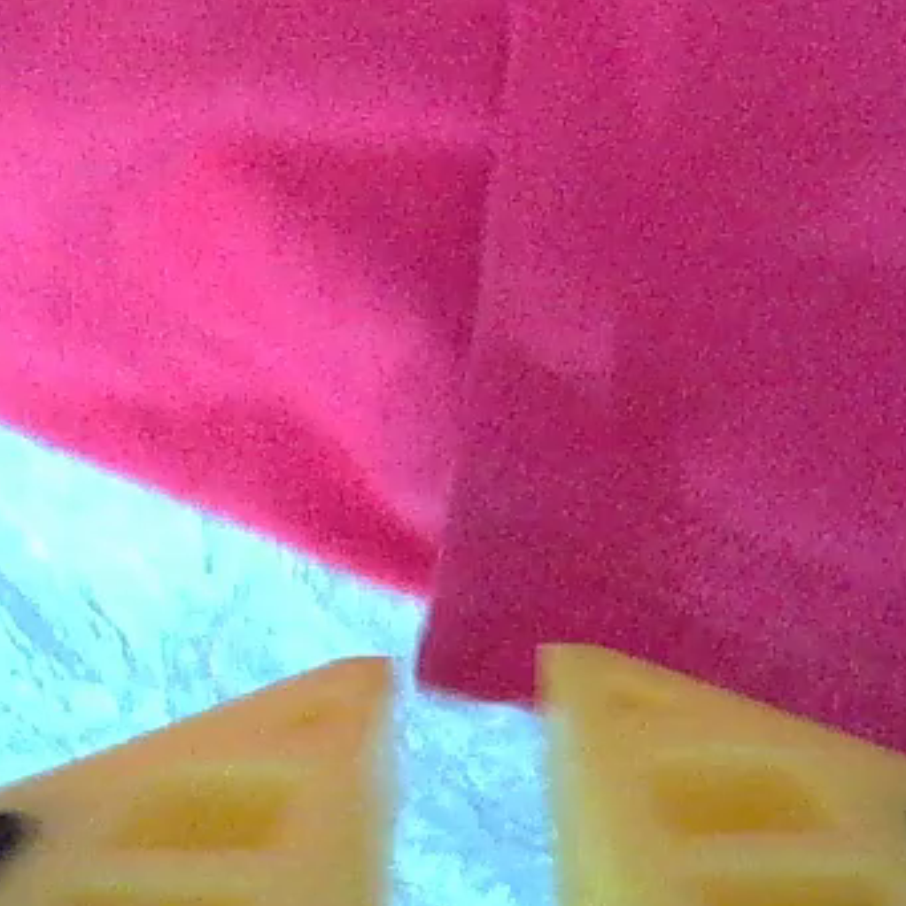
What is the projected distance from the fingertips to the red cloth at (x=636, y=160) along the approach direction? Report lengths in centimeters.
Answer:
3.7
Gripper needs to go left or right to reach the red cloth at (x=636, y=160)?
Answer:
right
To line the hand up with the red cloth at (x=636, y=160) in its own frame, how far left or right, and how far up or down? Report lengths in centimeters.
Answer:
right 1.8, then up 3.9
